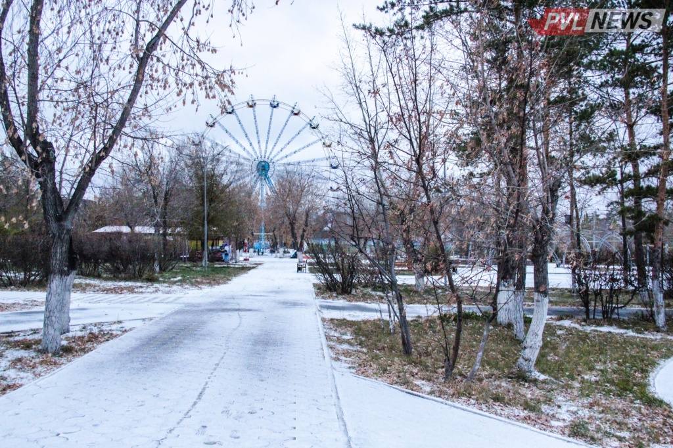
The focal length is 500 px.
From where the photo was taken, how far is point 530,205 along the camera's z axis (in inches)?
267

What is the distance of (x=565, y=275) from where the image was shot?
3400 centimetres

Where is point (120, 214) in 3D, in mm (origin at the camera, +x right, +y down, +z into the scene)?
(-13387, -591, 31281)

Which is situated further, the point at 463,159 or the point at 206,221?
the point at 206,221

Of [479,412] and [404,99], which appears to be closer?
[479,412]

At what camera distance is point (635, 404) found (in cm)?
649

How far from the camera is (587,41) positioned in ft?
30.9

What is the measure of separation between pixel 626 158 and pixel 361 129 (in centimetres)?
876

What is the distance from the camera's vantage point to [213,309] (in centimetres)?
1156

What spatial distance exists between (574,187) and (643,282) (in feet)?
28.3

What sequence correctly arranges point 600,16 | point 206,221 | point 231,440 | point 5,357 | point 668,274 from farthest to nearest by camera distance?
point 206,221, point 668,274, point 600,16, point 5,357, point 231,440

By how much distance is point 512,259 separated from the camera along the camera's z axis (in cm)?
693

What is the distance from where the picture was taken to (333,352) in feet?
25.8

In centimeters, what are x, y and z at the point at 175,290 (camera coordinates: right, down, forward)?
(-542, 225, 1700)

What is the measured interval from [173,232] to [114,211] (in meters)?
4.69

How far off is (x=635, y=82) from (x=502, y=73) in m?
8.53

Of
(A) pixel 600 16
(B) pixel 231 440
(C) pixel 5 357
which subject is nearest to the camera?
(B) pixel 231 440

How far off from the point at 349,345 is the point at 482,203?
362 cm

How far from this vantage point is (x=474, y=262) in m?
6.25

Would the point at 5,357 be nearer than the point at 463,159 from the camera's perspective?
Yes

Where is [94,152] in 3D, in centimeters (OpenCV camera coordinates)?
(-322, -95, 671)

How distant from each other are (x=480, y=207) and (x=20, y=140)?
19.8 ft

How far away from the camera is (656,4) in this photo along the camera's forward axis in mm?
12328
